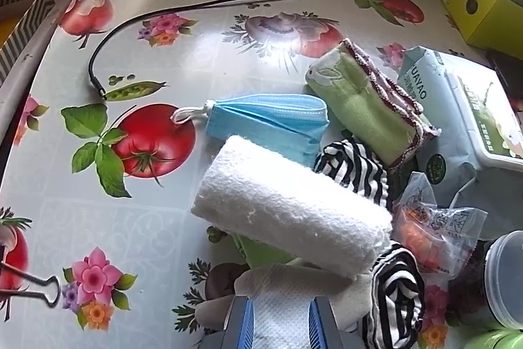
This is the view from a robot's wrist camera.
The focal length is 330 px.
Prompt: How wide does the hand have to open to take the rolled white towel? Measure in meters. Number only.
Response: 0.044

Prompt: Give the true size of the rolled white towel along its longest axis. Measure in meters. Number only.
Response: 0.100

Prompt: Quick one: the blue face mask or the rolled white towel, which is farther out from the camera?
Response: blue face mask

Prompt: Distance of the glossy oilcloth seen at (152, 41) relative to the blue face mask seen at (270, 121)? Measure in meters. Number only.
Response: 0.164

